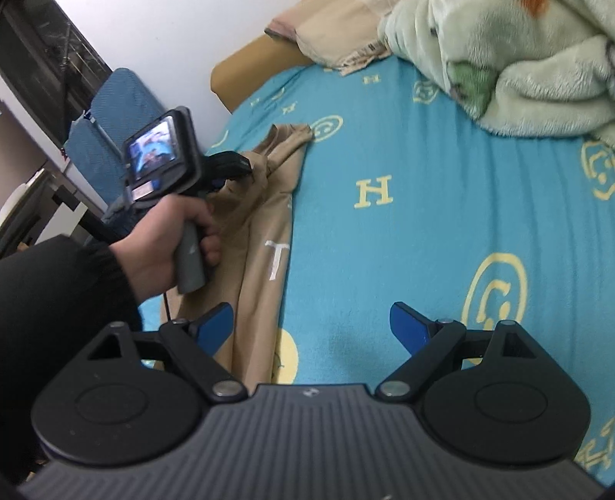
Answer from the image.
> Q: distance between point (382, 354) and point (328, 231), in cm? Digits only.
14.3
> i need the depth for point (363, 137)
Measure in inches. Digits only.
15.2
